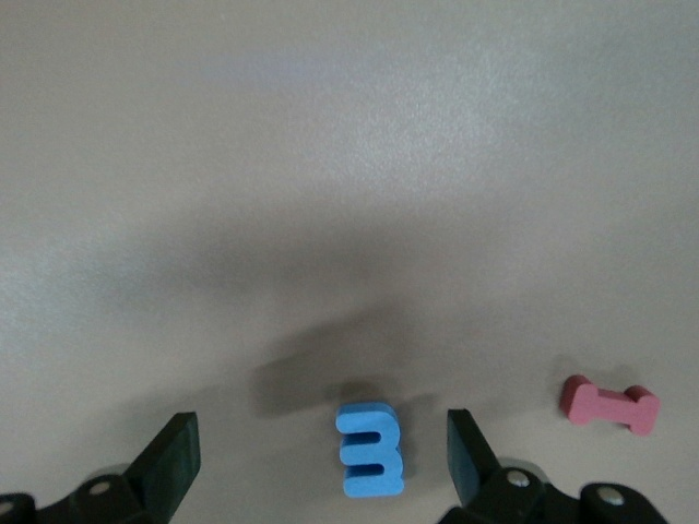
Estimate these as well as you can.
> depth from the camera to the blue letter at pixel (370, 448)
Roughly 6.5 inches.
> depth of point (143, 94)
Roughly 5.9 inches.
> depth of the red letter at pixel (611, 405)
Roughly 6.2 inches.
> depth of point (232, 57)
Roughly 5.8 inches.
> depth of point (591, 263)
Roughly 6.2 inches.
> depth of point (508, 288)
Roughly 6.3 inches.
